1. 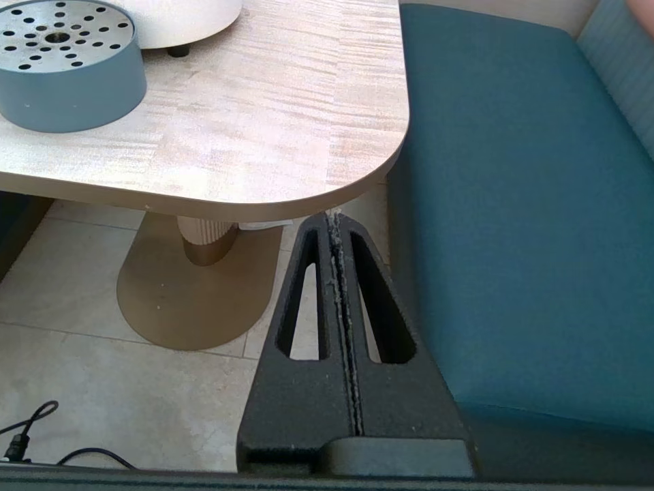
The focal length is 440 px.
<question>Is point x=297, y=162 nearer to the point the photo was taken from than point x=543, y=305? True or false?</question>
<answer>True</answer>
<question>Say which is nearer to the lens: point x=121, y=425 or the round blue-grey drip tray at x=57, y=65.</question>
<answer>The round blue-grey drip tray at x=57, y=65</answer>
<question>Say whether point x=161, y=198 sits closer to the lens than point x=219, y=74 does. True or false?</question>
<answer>True</answer>
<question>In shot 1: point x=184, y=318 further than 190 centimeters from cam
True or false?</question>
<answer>False</answer>
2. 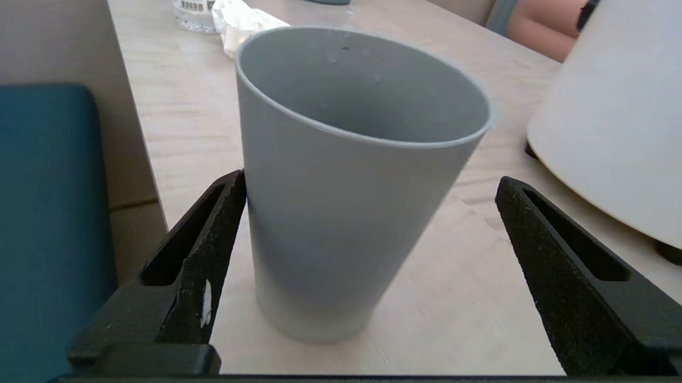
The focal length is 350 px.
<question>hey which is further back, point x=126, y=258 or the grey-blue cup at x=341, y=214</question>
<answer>Point x=126, y=258</answer>
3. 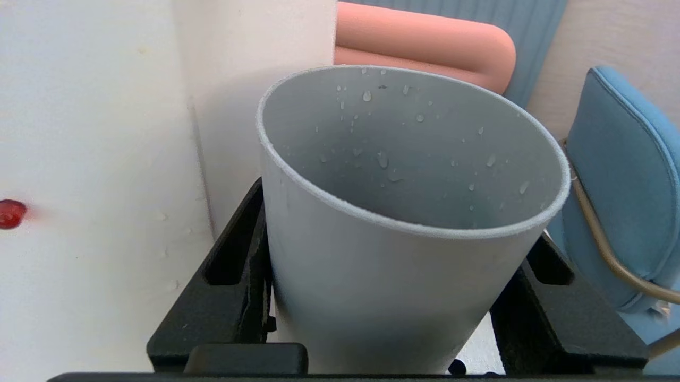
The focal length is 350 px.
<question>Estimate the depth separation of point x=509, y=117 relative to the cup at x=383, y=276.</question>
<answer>3.2 centimeters</answer>
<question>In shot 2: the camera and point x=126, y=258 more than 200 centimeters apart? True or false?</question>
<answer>False</answer>
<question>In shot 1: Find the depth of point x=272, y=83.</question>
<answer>41.6 centimeters</answer>
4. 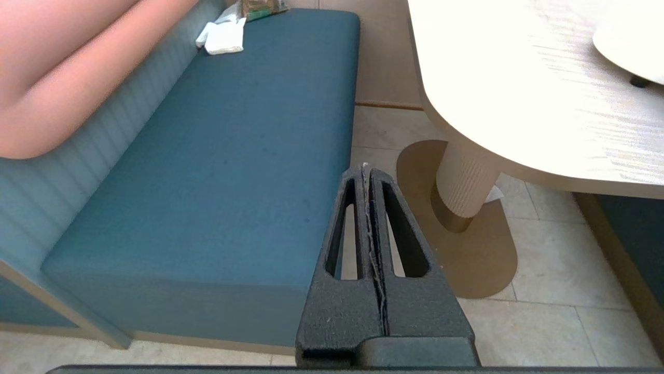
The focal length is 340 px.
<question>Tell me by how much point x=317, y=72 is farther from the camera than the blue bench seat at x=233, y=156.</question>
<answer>24.4 centimeters</answer>
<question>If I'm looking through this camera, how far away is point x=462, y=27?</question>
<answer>57.5 centimeters</answer>
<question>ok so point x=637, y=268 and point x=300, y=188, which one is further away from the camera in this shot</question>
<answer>Point x=637, y=268</answer>
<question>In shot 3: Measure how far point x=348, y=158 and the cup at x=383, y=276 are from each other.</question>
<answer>6.6 centimeters</answer>
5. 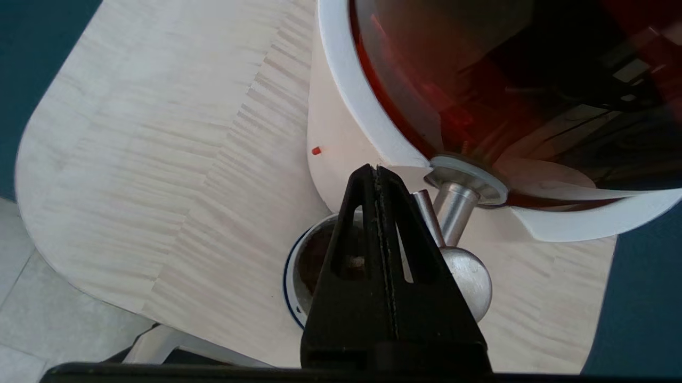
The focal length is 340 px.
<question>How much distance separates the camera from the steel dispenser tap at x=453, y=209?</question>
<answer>13.6 centimeters</answer>
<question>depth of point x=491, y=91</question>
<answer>9.9 centimeters</answer>
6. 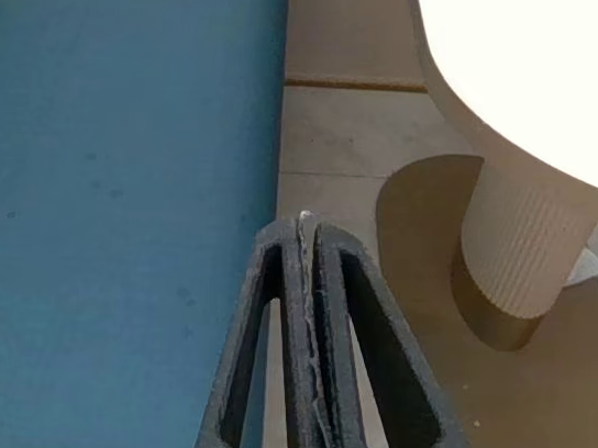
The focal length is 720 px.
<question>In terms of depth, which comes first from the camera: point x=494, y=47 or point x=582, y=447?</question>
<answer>Point x=494, y=47</answer>
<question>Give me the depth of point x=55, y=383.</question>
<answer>58.9 centimeters</answer>
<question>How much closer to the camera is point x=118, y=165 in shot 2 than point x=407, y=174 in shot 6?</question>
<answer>37.2 centimeters</answer>
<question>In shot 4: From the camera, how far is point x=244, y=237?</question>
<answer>62.0 centimeters</answer>
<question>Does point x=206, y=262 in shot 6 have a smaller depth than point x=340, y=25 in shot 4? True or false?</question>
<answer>True</answer>
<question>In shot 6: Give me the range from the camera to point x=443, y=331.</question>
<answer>116.9 centimeters</answer>
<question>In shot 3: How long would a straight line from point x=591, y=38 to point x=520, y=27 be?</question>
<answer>18.0 centimeters</answer>
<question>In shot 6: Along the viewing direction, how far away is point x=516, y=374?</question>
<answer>112.2 centimeters</answer>
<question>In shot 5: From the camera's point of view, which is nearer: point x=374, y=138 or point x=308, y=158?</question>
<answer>Point x=374, y=138</answer>
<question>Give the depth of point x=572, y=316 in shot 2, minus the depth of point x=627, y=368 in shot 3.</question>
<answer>2.1 centimeters</answer>
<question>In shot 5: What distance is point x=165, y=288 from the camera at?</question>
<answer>33.8 centimeters</answer>
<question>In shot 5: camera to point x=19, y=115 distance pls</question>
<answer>35.4 centimeters</answer>
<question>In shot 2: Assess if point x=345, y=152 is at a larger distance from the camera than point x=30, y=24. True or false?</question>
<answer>False</answer>
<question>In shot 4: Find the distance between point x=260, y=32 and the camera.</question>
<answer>118.8 centimeters</answer>
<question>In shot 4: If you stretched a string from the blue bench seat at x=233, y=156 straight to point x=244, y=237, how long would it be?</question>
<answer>22.8 centimeters</answer>
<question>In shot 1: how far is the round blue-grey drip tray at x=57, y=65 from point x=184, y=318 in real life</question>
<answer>77.4 centimeters</answer>
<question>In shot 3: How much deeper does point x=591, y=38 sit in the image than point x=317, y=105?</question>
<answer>79.9 centimeters</answer>
